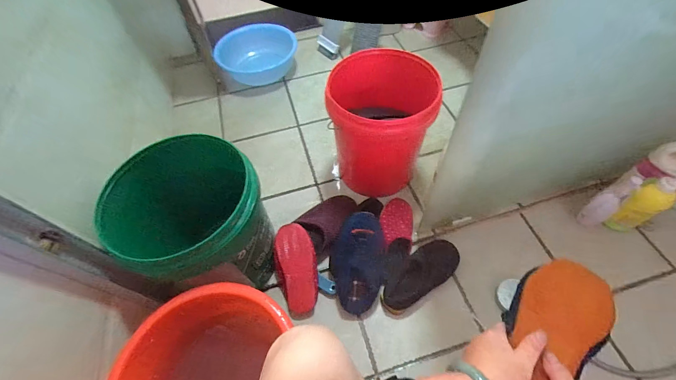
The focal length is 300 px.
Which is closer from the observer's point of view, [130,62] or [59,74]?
[59,74]

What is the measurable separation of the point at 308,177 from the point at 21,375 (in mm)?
780

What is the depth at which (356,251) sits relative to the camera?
0.819 meters

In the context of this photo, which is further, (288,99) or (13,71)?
(288,99)

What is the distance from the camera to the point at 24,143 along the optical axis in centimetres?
57.9

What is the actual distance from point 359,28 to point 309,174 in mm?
748

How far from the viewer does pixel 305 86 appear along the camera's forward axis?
4.309 feet

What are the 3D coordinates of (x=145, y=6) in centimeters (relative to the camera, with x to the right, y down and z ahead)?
(-85.7, -81.8, 132.9)

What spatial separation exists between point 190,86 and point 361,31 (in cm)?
96.3

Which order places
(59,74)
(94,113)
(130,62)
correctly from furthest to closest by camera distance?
(130,62) > (94,113) > (59,74)

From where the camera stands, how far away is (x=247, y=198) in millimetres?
598

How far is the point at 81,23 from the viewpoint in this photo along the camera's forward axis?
84.4cm

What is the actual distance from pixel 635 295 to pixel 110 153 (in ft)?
4.892

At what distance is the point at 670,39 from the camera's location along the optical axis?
818mm

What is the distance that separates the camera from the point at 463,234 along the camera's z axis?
2.833ft

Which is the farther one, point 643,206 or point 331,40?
point 331,40

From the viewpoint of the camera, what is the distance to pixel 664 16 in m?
0.801

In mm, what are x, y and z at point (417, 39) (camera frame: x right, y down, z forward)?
(396, -747, 1488)

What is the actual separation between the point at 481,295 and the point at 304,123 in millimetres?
858

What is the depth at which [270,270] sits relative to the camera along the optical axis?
2.839ft

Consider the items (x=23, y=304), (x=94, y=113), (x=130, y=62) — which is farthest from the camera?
(x=130, y=62)

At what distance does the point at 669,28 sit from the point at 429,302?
3.242 ft

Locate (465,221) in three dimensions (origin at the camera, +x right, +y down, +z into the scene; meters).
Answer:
(0.368, 0.092, 0.865)
